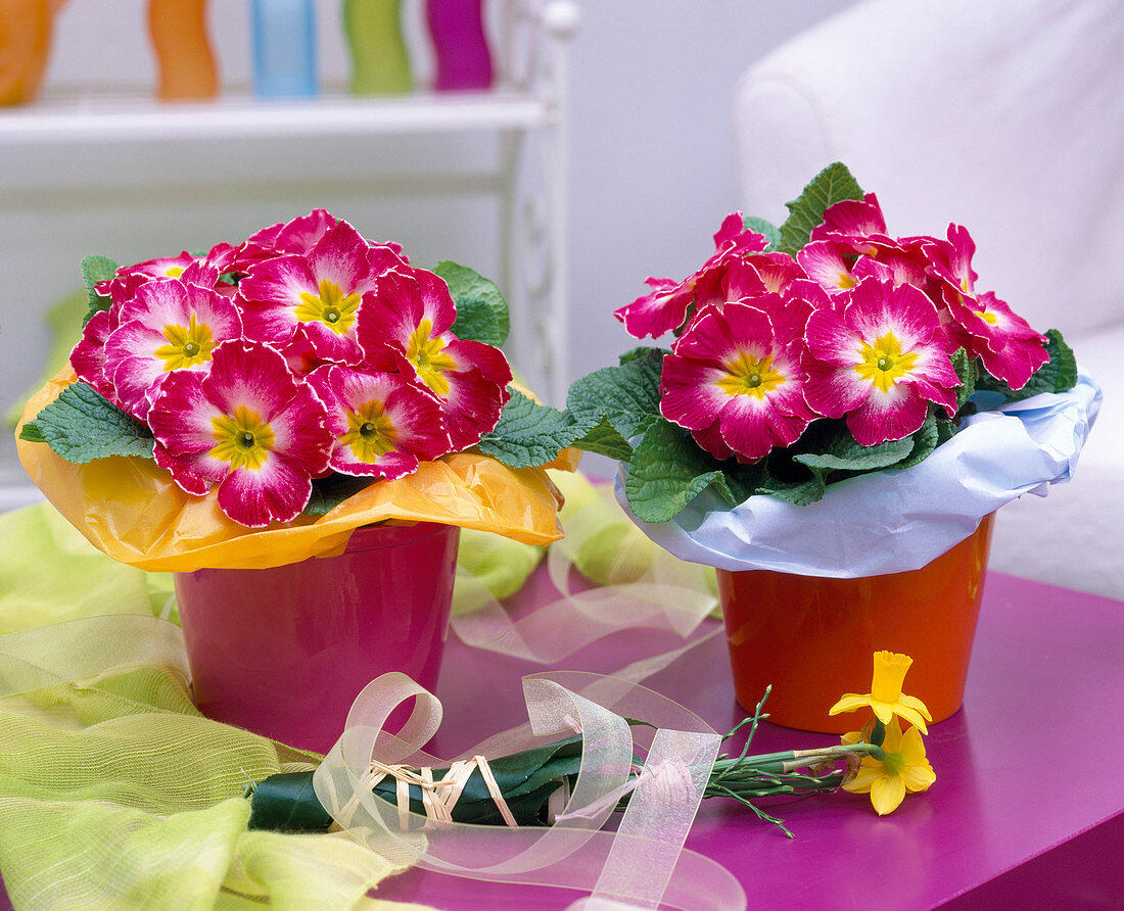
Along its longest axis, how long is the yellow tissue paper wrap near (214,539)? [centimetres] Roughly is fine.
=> About 19 centimetres, I think.
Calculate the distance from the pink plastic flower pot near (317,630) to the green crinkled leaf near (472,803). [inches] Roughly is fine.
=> About 4 inches.
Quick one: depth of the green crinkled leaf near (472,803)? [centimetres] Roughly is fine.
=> That's 60 centimetres.
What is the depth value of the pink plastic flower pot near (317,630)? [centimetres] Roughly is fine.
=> Close to 64 centimetres.
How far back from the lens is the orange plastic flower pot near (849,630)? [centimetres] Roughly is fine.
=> Approximately 65 centimetres.
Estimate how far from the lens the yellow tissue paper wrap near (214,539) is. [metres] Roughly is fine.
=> 0.59 metres, roughly.
